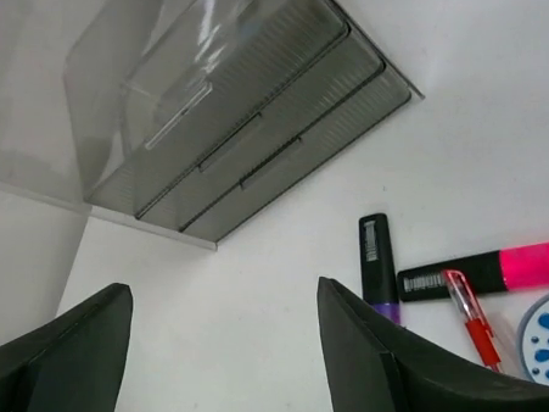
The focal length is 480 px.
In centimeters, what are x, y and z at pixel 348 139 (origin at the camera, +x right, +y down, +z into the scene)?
(6.4, -5.7, 42.7)

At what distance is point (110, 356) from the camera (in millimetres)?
119

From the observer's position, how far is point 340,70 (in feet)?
1.177

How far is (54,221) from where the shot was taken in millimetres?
685

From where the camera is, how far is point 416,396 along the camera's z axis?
66 millimetres

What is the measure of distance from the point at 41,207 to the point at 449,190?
0.551 meters

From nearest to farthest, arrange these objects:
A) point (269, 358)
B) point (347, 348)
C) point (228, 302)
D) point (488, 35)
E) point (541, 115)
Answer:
point (347, 348), point (541, 115), point (488, 35), point (269, 358), point (228, 302)

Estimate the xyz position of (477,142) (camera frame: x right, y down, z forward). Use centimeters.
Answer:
(14.9, -4.7, 36.7)

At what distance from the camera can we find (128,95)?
38.3cm

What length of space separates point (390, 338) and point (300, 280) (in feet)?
1.107

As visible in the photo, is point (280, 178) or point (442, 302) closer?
point (442, 302)

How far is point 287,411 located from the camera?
1.307 ft

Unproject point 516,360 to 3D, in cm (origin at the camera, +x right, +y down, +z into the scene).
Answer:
(15.3, 9.7, 30.8)

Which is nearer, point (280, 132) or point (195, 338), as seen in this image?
point (280, 132)

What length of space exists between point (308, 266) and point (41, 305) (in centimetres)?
47.0

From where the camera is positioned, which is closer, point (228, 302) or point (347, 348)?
point (347, 348)

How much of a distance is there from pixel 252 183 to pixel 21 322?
46.2cm

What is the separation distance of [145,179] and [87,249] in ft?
1.102

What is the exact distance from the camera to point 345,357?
111 mm

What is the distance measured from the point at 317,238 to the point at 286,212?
4.6 cm

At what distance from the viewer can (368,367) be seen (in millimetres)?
91

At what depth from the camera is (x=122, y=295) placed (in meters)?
0.133

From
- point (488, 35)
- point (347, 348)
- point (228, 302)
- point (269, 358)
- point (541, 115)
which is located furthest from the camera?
point (228, 302)
